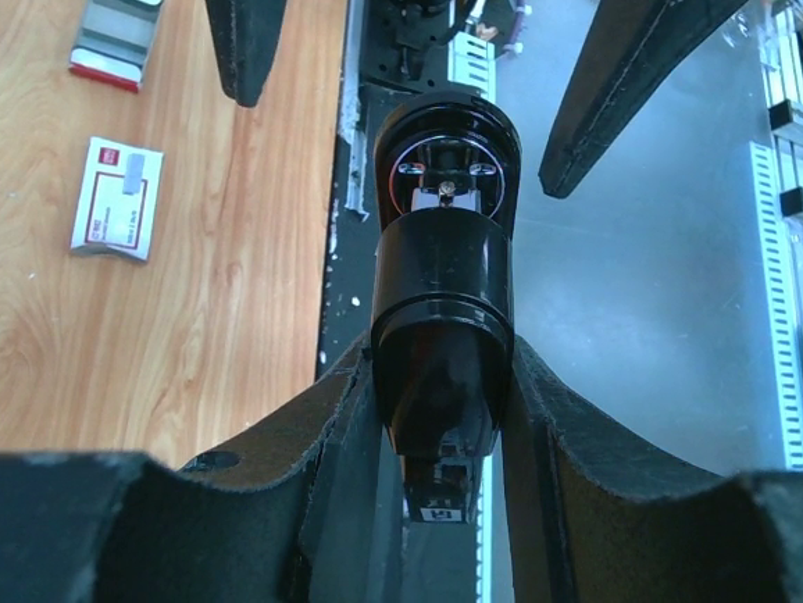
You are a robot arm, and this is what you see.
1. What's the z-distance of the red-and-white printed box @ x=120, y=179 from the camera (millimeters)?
About 343 millimeters from the camera.
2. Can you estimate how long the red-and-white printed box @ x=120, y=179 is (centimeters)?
7 centimeters or so.
